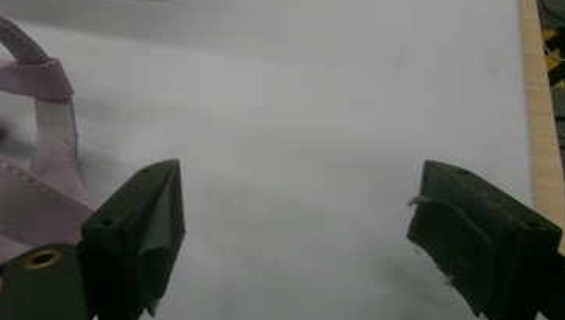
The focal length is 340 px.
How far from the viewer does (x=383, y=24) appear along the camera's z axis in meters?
0.208

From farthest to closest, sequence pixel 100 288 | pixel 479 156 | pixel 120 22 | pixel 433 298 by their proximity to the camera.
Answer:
1. pixel 120 22
2. pixel 479 156
3. pixel 433 298
4. pixel 100 288

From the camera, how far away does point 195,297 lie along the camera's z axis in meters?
0.117

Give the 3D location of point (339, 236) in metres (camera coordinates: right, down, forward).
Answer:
(0.021, 0.028, 0.128)

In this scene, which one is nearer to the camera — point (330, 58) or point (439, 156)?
point (439, 156)

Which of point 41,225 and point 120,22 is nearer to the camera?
point 41,225

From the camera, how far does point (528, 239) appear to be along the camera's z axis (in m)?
0.065

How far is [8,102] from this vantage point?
18.3 centimetres

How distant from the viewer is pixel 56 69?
0.130 metres

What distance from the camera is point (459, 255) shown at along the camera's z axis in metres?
0.079

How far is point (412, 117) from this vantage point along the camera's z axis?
0.528 ft

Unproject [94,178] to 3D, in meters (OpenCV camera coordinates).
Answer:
(-0.085, 0.008, 0.148)

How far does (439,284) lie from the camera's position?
4.57 inches

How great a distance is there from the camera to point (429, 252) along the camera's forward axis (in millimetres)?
89

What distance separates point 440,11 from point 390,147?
0.385 feet

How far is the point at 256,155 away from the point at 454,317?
0.309 ft

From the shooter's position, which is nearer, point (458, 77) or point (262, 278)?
point (262, 278)

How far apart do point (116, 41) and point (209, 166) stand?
12.6cm

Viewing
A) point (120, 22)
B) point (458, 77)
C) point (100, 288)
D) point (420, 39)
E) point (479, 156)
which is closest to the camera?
point (100, 288)

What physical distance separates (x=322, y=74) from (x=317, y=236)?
0.093 m

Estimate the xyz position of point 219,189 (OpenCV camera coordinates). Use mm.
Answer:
(-27, 12, 142)
